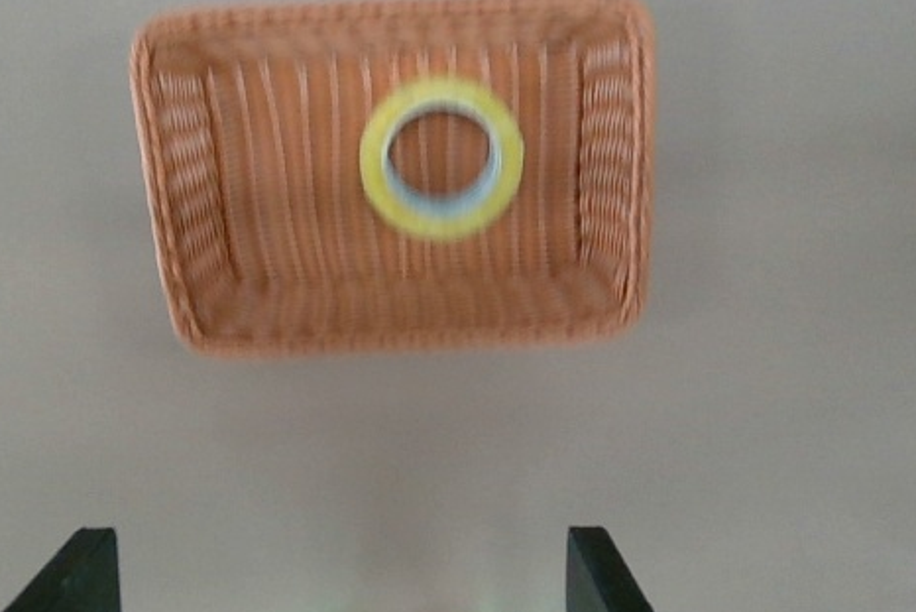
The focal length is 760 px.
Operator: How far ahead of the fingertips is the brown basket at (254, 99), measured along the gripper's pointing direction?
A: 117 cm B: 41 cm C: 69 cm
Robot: B
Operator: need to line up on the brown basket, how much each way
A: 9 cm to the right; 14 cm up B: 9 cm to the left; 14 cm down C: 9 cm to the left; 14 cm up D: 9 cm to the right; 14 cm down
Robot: C
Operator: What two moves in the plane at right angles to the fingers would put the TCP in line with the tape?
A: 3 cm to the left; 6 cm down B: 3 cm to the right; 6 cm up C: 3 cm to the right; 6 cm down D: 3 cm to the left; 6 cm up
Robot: B
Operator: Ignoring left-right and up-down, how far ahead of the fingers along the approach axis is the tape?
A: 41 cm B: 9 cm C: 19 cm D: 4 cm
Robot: A
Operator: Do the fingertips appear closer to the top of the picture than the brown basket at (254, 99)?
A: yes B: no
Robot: B
